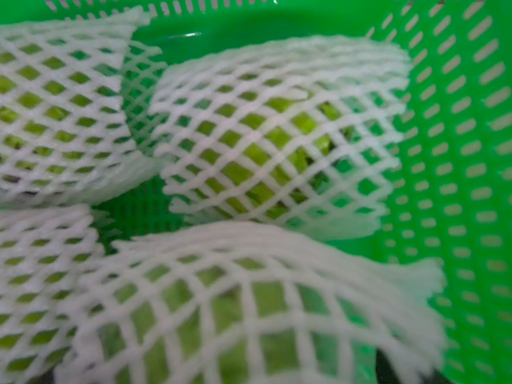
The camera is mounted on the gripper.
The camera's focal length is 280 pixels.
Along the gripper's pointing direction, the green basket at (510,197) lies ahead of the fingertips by 0.01 metres.
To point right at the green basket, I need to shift 0.08 metres to the right and 0.05 metres up.
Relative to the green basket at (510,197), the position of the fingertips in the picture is lower.
